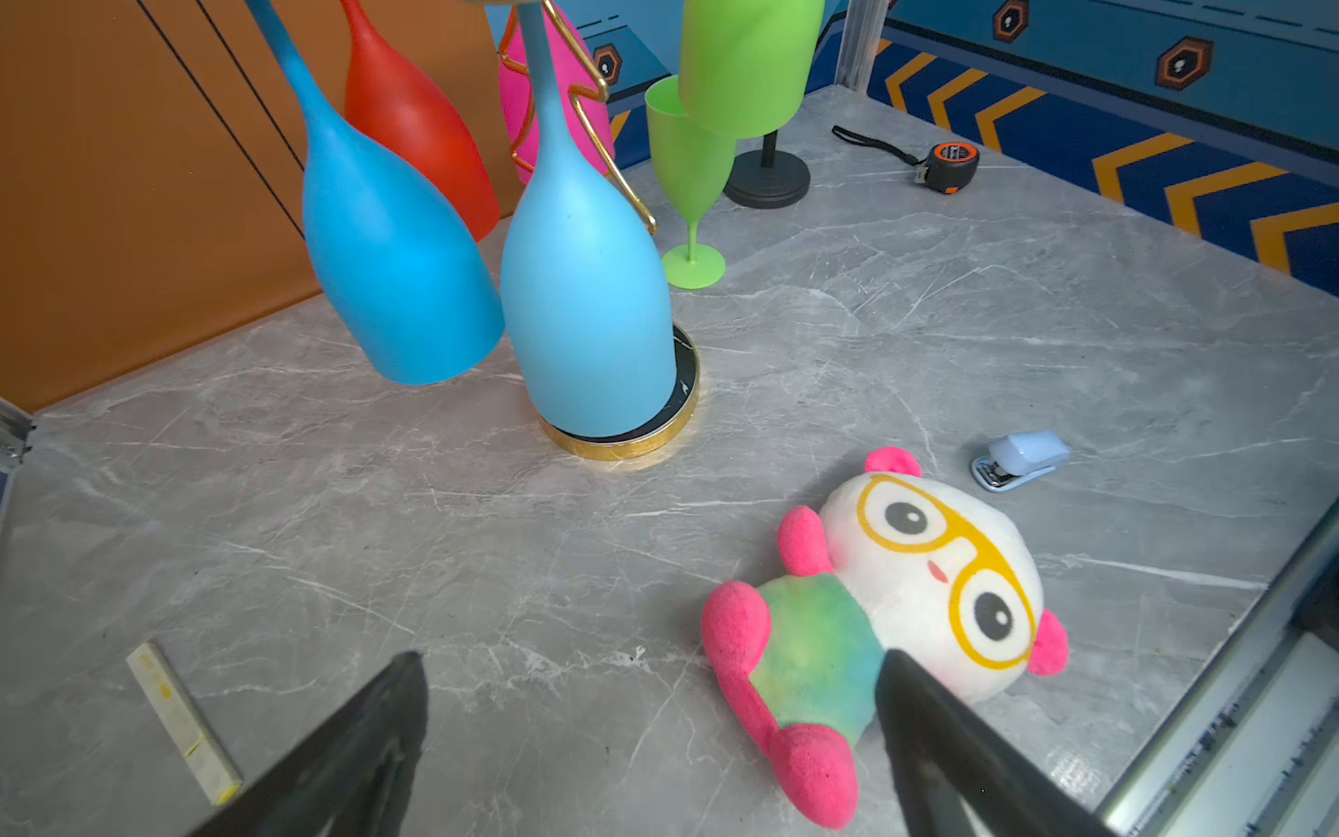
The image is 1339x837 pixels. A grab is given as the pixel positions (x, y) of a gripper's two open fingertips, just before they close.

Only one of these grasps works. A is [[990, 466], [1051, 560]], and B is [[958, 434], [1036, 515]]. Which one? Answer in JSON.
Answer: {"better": "B", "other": "finger_hits_object"}

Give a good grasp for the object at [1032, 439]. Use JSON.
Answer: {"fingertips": [[956, 460], [1081, 478]]}

